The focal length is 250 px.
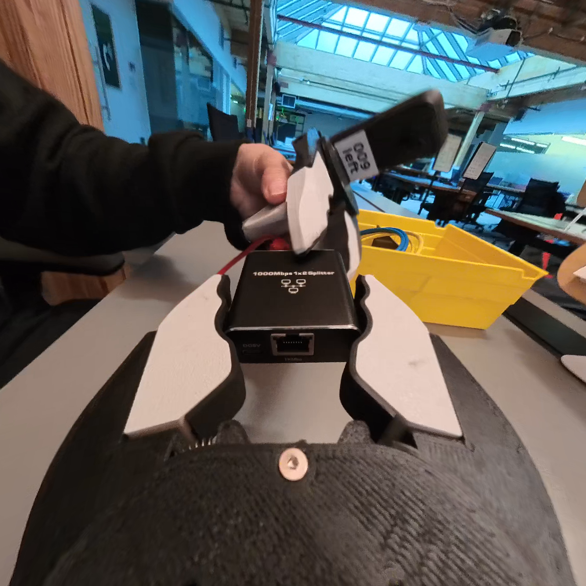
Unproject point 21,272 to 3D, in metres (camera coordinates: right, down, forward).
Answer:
(-0.427, -0.032, 0.387)

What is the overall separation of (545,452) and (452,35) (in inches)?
280.50

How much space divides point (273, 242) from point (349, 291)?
0.250 ft

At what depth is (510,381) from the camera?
0.905 feet

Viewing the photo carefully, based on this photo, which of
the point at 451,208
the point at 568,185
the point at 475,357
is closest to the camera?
the point at 475,357

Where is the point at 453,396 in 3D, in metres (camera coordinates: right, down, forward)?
(0.044, 0.028, 0.067)

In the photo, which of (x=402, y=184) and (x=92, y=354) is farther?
(x=402, y=184)

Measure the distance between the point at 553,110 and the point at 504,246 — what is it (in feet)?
12.327

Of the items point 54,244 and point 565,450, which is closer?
point 565,450

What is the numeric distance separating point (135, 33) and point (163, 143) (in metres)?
5.800

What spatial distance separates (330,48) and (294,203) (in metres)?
6.964

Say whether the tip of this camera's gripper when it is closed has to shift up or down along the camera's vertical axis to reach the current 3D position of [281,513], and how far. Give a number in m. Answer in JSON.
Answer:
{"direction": "down", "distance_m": 0.047}

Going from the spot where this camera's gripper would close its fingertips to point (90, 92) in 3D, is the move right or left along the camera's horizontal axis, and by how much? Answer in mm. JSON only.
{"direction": "left", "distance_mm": 530}

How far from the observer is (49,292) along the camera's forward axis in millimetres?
701

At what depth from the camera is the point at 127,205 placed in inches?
10.52

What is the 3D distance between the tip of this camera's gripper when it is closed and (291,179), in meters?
0.059

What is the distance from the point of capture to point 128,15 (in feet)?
12.022

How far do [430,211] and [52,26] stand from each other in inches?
147.21

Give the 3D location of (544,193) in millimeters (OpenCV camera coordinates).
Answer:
(3488, -1384, 3404)

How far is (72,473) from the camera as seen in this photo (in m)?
0.052

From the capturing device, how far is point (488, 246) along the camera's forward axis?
380 millimetres

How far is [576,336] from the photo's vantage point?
1.276 feet

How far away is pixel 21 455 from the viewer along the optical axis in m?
0.149

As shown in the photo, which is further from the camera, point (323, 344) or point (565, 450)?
point (565, 450)

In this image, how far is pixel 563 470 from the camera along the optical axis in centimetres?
19.7

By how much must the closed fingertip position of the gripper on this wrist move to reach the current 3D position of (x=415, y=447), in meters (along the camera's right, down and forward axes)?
(0.028, 0.044, -0.087)

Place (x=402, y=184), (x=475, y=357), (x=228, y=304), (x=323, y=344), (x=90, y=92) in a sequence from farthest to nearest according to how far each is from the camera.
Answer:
(x=402, y=184) → (x=90, y=92) → (x=475, y=357) → (x=228, y=304) → (x=323, y=344)
